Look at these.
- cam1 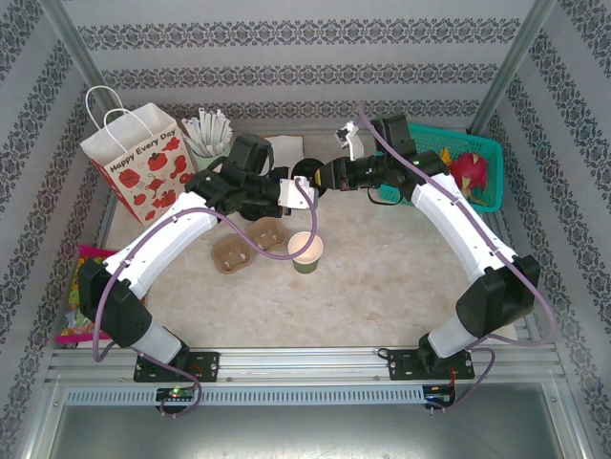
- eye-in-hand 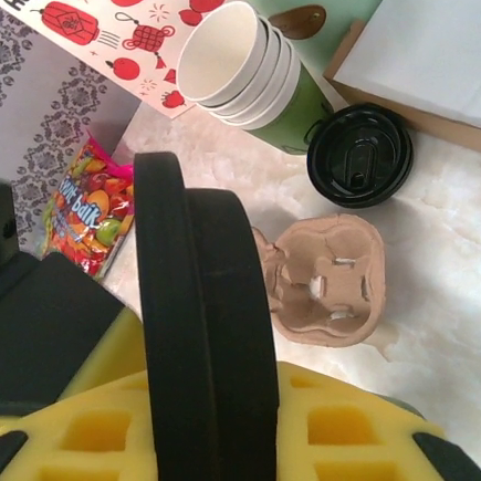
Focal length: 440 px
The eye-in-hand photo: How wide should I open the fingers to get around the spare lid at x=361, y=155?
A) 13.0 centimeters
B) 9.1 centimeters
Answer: B
